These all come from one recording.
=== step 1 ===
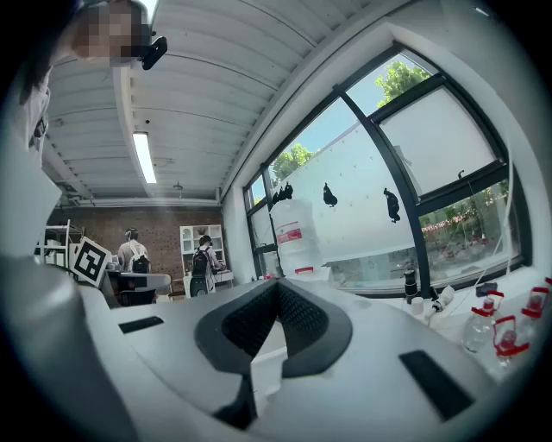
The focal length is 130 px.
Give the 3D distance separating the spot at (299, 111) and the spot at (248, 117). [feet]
2.6

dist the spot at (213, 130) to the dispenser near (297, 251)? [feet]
7.3

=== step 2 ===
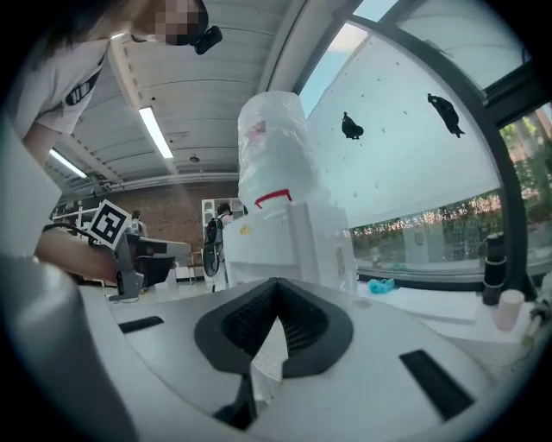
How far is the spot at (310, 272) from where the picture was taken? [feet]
0.6

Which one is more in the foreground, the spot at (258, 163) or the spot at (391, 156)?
spot at (258, 163)

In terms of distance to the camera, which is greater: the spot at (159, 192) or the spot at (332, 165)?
spot at (159, 192)

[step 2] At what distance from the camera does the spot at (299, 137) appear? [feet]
1.1

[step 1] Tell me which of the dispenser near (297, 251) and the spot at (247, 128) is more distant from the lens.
spot at (247, 128)

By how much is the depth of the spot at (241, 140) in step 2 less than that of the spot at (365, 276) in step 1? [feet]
2.2

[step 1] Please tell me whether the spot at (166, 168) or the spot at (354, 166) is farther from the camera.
spot at (166, 168)

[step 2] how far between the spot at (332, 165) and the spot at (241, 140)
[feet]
2.9

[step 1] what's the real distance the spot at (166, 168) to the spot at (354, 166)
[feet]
11.0

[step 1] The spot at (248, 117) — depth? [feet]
5.6

